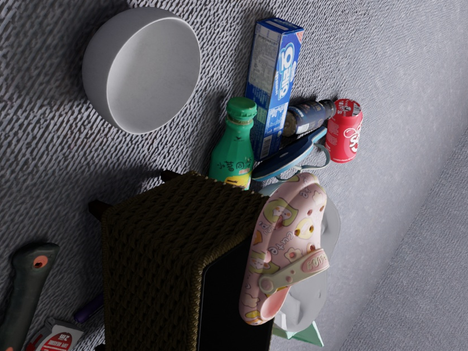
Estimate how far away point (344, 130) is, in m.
1.109
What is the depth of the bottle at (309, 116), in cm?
97.5
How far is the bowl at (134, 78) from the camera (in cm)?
54.9
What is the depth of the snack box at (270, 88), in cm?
81.1
